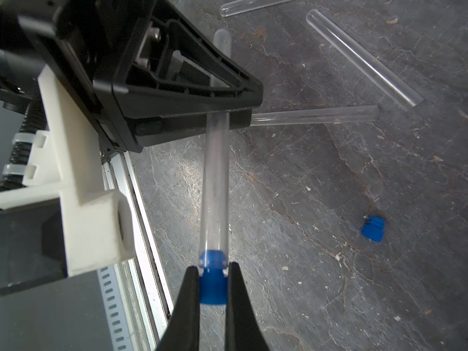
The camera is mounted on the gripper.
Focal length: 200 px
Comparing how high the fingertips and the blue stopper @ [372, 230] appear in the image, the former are lower.
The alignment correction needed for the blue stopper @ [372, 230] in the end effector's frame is 159 mm to the right and 46 mm down.
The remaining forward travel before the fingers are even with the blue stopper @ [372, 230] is 84 mm.
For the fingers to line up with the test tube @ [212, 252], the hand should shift 2 mm to the right.
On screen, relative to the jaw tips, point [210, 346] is lower.
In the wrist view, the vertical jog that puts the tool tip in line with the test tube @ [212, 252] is 14 mm up.
